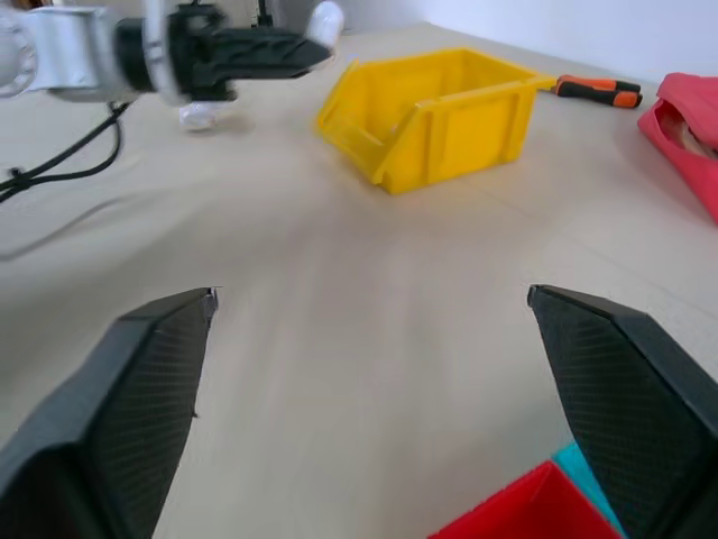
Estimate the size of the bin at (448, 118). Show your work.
Physical size ≈ 19.2 cm
Opposite edges: (322, 134), (530, 108)
Apparent size = sqrt((530 - 322)^2 + (134 - 108)^2) = 210 px
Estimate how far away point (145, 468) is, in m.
0.065
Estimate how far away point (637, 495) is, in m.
0.066
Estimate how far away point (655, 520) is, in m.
0.063
